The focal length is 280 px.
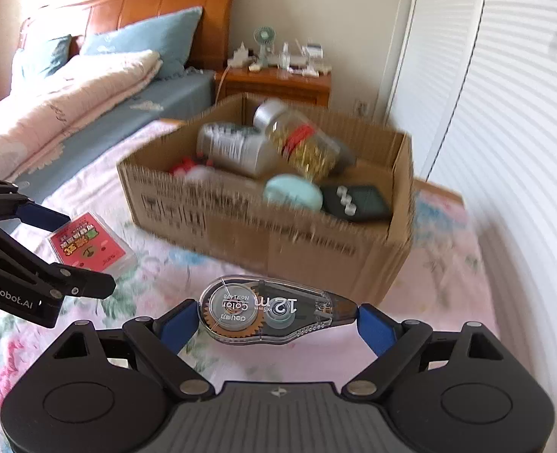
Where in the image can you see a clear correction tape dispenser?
[266,313]

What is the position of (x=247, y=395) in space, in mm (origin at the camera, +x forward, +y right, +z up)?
(52, -7, -35)

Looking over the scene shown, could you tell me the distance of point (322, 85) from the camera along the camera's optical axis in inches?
39.13

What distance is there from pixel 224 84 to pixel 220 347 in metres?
1.094

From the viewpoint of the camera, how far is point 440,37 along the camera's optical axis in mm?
665

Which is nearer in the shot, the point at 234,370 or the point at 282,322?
the point at 282,322

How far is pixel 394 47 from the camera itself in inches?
43.86

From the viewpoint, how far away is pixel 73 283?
0.127 m

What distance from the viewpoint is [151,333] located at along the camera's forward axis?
76 millimetres

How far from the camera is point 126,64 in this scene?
84.0 centimetres

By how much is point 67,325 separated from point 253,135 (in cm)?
26.4

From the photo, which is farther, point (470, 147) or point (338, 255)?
point (470, 147)

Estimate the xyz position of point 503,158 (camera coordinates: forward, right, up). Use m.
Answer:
(0.375, 0.401, 0.128)

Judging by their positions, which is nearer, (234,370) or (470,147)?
(234,370)

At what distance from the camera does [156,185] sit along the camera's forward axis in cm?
21.5

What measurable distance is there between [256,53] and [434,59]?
832 mm

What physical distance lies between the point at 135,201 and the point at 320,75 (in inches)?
45.22

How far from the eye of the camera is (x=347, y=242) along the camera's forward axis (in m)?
0.182

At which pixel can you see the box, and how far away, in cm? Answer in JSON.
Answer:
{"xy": [269, 245], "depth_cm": 21.0}
